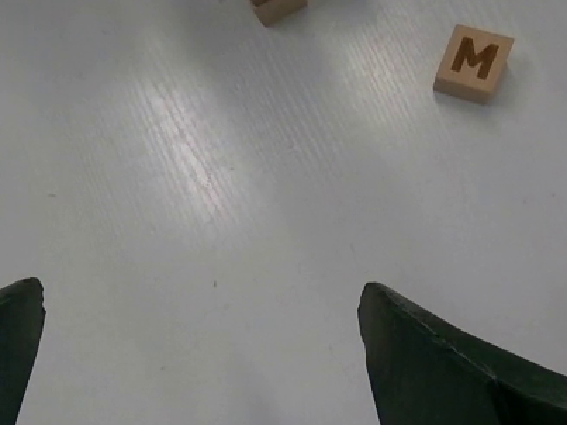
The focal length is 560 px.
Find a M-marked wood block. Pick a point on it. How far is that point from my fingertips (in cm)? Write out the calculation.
Where the fingertips would meet: pixel (200, 293), depth: about 14.9 cm
M-marked wood block: pixel (472, 66), depth: about 28.3 cm
Forward = object depth - fingertip depth = 28.3 - 14.9 = 13.4 cm
Right of the fingertips: about 13.5 cm
Down from the fingertips: about -10.0 cm
Straight-line distance = sqrt(forward^2 + right^2 + down^2) = sqrt(13.4^2 + 13.5^2 + (-10.0)^2) = 21.5 cm
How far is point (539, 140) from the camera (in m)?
0.30
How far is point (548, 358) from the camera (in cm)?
29.7
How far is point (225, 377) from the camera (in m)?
0.35
